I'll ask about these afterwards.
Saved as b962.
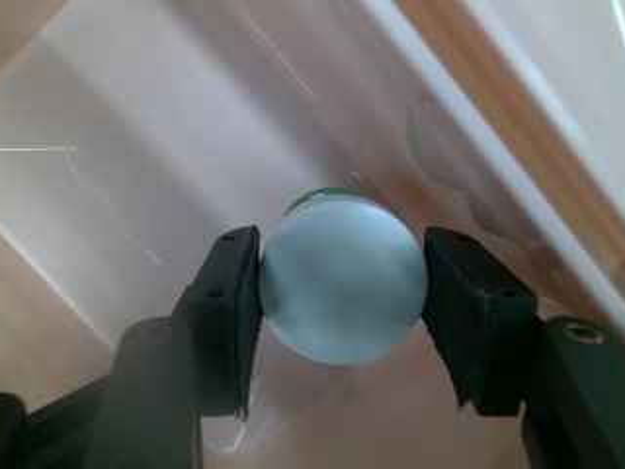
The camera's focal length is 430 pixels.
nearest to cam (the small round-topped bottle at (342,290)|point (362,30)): The small round-topped bottle at (342,290)
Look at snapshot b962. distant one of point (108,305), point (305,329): Point (108,305)
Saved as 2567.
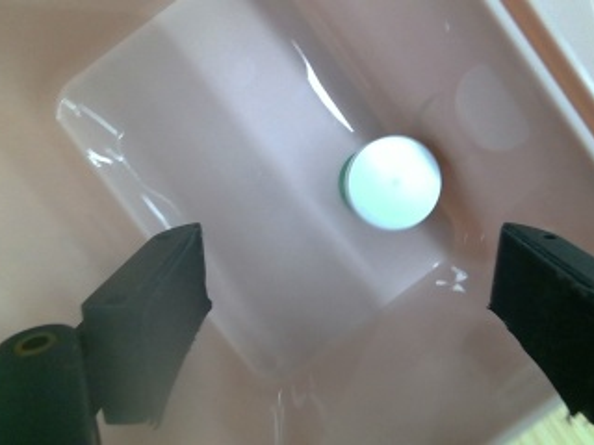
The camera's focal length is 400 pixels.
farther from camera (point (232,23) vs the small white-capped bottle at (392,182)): Point (232,23)
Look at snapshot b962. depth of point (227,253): 3.5 inches
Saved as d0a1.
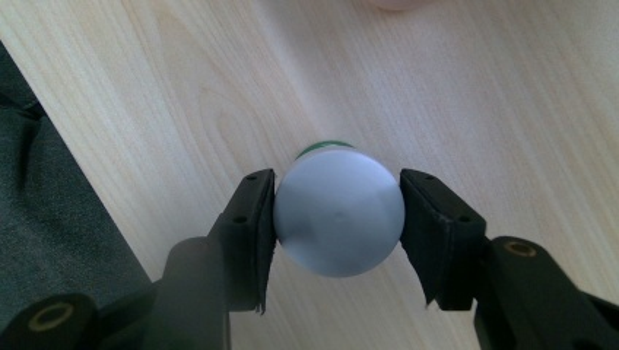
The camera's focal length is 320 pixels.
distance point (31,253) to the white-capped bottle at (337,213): 9.6 inches
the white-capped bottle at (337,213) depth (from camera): 3.3 inches
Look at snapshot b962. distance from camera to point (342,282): 3.5 inches
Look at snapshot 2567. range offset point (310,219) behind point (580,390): 6.3 inches
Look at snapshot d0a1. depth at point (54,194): 8.8 inches
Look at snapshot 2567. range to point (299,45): 8.7 inches
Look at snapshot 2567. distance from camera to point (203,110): 8.8 inches
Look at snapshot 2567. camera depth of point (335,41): 8.7 inches
